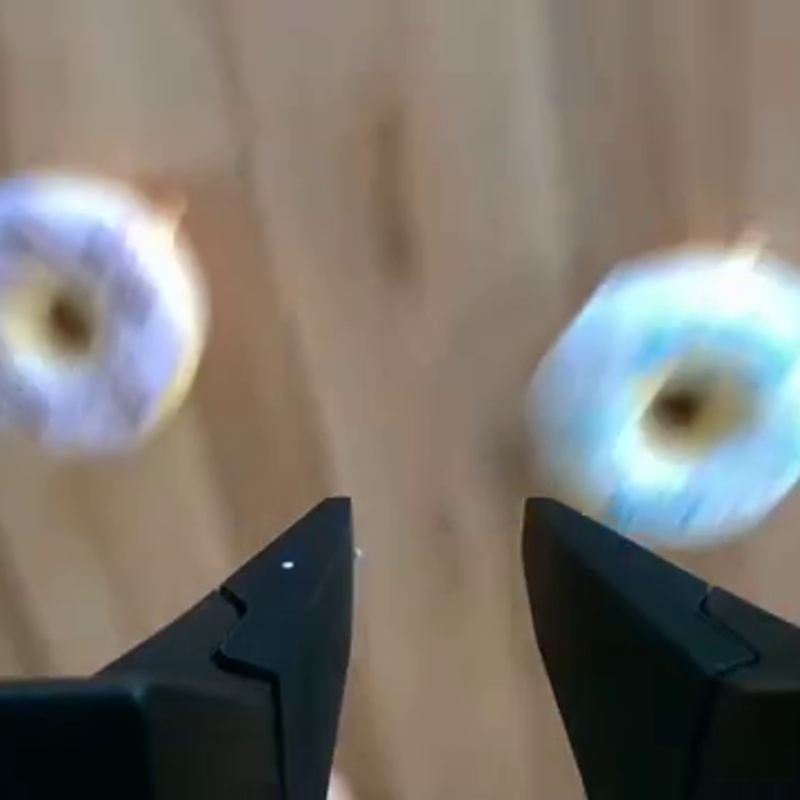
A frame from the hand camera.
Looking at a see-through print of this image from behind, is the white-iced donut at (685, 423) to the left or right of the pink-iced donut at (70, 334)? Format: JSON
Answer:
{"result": "left"}
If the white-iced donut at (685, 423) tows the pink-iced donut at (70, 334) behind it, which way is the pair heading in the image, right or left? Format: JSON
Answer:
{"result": "right"}
